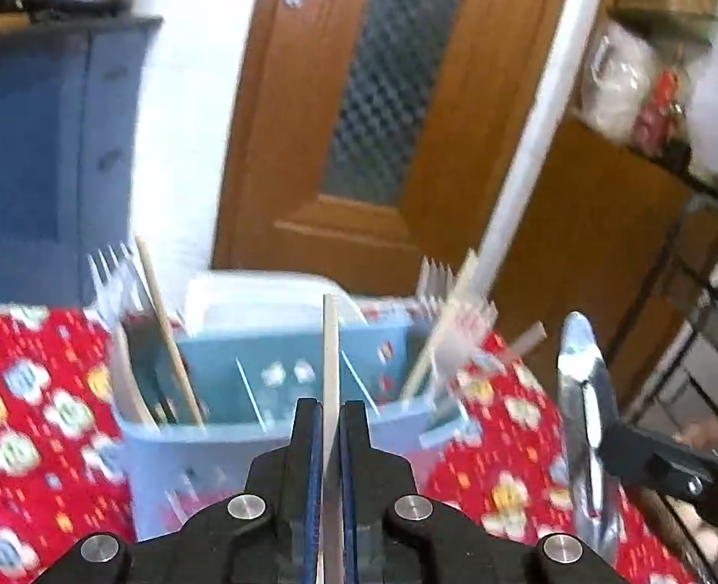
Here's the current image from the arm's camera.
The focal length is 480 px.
What's the distance from my viewpoint to the point at [548, 413] in millimetres? No need to be exact.
457 mm or so.
Which has more distance from the camera: the point at [671, 558] or the point at [167, 421]?
the point at [671, 558]
Estimate the distance from the camera to the point at [252, 218]. In millimetres, please. No need to be exact.
Close to 1454 mm.
Need to know if the point at [197, 380] is further from the camera than the point at [619, 153]. Write 1 for yes and 0 for no.
0
How far away does the point at [268, 75] sit from the point where this was shot in millimetres? No need to be exact.
It's about 1226 mm away.
Length of the straight line joining the point at [268, 75] and the point at [548, 413] in millimetres? No need to be exact.
Approximately 1151 mm.
